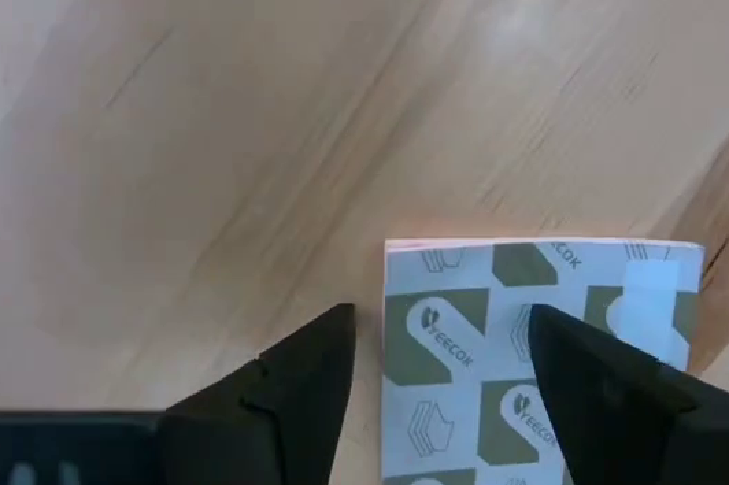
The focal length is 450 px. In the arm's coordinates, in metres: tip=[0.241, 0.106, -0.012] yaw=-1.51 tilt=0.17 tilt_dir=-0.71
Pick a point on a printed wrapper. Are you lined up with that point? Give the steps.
Printed wrapper: at (502, 358)
Spot straight below the gripper: (450, 325)
Gap right in the picture ≈ 0.014 m
Gap up in the picture ≈ -0.011 m
Picture right, in the arm's axes = (cos(yaw), sin(yaw)) = (cos(-1.51), sin(-1.51)) = (0.061, -0.998)
Picture up, in the arm's axes = (-sin(yaw), cos(yaw)) = (0.998, 0.061)
Move = gap right × picture right + gap up × picture up = 0.014 × (0.061, -0.998) + (-0.011) × (0.998, 0.061) = (-0.010, -0.015) m
Target = tip + move = (0.241, 0.106) + (-0.010, -0.015) = (0.231, 0.091) m
Length of the move = √((-0.010)² + (-0.015)²) = 0.018 m
Lined up (within 0.02 m)? 0.018 < 0.02, so yes
